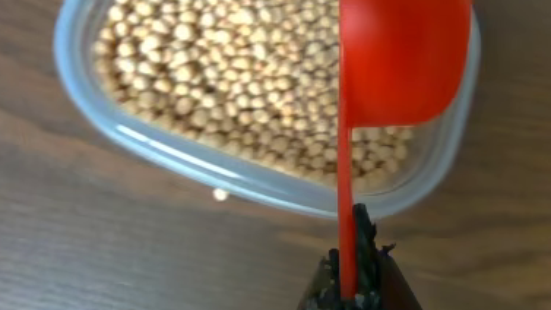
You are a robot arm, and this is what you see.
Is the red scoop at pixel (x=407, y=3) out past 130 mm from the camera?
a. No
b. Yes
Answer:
a
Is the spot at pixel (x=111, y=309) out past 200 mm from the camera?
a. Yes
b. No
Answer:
a
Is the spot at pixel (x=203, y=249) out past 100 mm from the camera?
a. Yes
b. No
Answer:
a
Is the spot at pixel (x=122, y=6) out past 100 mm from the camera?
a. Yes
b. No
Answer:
a
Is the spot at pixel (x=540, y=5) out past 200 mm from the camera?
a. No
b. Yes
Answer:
b
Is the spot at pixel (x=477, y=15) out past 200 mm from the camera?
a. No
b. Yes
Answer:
b
